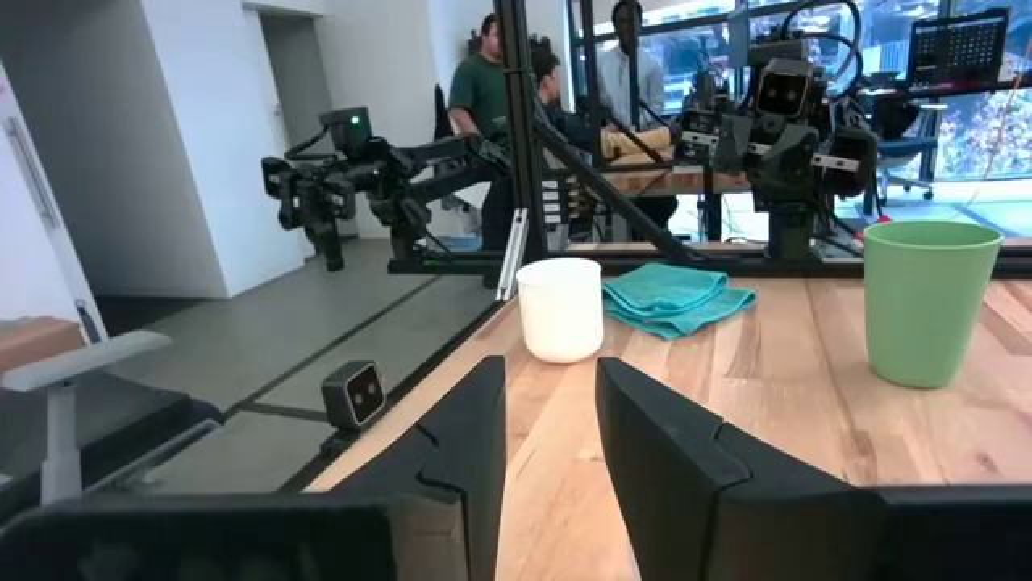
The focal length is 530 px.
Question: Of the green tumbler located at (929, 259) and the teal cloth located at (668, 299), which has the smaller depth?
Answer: The green tumbler

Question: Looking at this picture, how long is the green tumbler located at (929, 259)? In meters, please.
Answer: Around 0.14 m

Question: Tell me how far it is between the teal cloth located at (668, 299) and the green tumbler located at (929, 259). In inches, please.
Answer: Around 11 in

